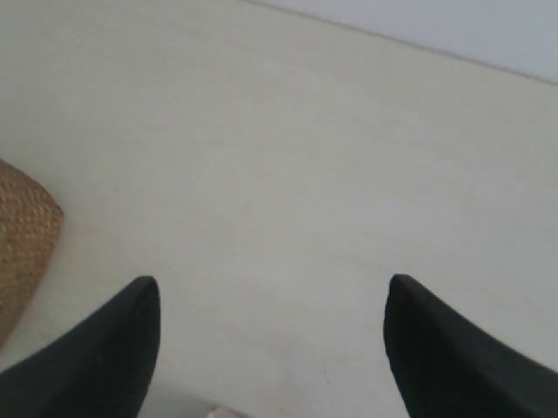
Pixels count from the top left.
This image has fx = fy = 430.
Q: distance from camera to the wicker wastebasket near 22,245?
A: approx. 0.326 m
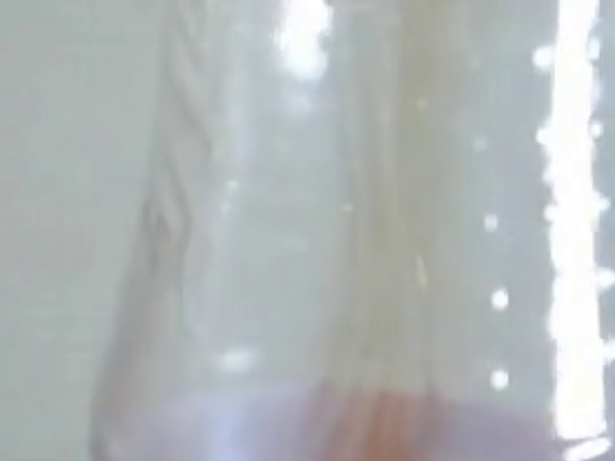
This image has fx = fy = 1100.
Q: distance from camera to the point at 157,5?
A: approx. 0.365 m
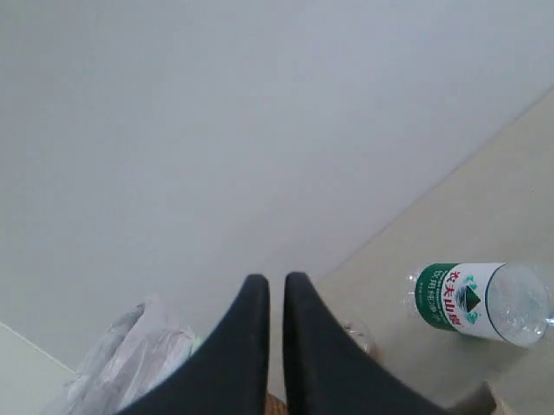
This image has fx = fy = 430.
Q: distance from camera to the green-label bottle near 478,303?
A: approx. 0.351 m
